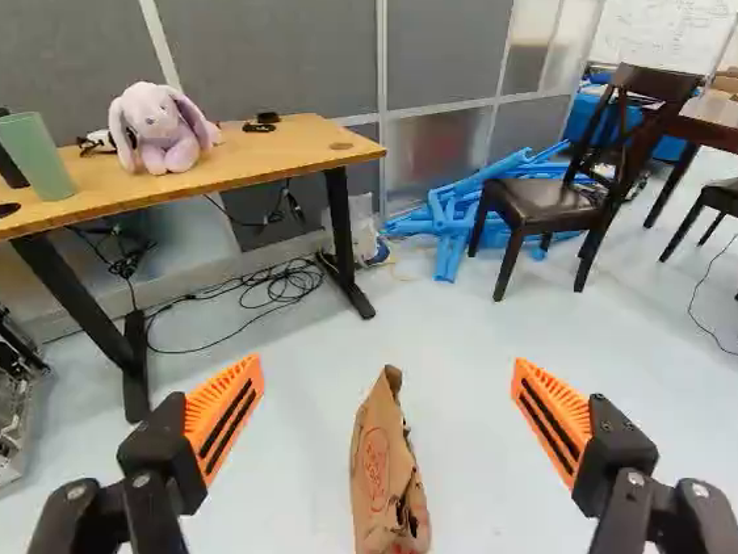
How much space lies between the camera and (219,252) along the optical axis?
1553 millimetres

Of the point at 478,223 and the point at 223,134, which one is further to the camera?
the point at 478,223

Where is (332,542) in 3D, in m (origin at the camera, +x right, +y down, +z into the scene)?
(-0.092, 0.675, 0.757)

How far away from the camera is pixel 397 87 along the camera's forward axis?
62.65 inches

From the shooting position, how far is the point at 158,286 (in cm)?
148.6

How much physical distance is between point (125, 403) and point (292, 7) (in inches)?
60.14

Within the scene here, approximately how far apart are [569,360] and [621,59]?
12.807 feet

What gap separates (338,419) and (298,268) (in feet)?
3.006

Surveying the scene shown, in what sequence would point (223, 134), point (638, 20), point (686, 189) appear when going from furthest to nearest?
1. point (638, 20)
2. point (686, 189)
3. point (223, 134)

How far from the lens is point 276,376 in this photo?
3.846 feet

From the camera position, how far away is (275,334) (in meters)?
1.348

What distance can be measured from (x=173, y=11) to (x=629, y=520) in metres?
1.555

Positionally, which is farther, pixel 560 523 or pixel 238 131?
pixel 238 131

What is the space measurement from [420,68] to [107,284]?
174.2 centimetres

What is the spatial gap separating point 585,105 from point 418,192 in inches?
66.00

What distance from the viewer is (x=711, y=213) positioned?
6.793 ft

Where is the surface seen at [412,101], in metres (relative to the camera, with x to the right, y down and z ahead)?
(0.233, -0.909, 1.675)

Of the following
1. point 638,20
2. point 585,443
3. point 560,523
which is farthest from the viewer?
point 638,20

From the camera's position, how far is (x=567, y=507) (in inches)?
30.66

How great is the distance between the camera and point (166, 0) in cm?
107.4

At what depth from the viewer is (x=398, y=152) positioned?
1.781 metres

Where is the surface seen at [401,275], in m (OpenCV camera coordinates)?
(0.171, -0.007, 1.642)

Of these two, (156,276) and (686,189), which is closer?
(156,276)
